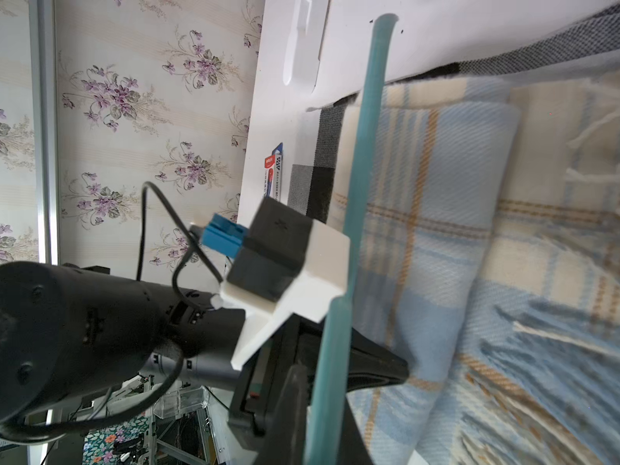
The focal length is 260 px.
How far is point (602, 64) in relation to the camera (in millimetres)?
142

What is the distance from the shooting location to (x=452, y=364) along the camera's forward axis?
0.187 m

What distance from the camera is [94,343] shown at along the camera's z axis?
0.376ft

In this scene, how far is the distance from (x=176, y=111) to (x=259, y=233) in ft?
2.166

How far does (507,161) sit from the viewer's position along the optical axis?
0.521 ft

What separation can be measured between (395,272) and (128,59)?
683 mm

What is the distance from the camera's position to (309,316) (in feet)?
0.353

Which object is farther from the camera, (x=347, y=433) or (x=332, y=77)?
(x=332, y=77)

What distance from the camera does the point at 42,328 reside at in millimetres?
103

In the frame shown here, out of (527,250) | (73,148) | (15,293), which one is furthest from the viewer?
(73,148)

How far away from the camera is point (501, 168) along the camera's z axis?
0.158 metres

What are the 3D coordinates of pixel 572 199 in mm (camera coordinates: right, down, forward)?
(137, -16, 137)

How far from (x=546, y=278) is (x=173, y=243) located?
0.750m

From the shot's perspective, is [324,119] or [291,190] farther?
[291,190]

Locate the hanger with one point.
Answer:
(366,121)

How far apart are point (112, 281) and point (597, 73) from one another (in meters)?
0.283

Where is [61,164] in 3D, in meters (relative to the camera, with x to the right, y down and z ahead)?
(-0.524, -0.133, 0.543)

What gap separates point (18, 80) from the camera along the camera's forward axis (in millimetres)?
477
